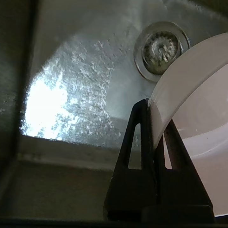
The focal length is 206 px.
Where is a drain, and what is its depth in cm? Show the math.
Pixel: (161, 50)
Opposite edges: (138, 68), (178, 26)
Size in the image = sqrt((178 - 138)^2 + (68 - 26)^2) = 58 px
Actual size ≈ 11.8 cm
Distance from the camera = focal length * actual size / size in the image = 206 * 11.8 / 58 = 41.9 cm
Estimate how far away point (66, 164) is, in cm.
43.8
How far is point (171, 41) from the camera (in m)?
0.419
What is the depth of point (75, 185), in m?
0.397
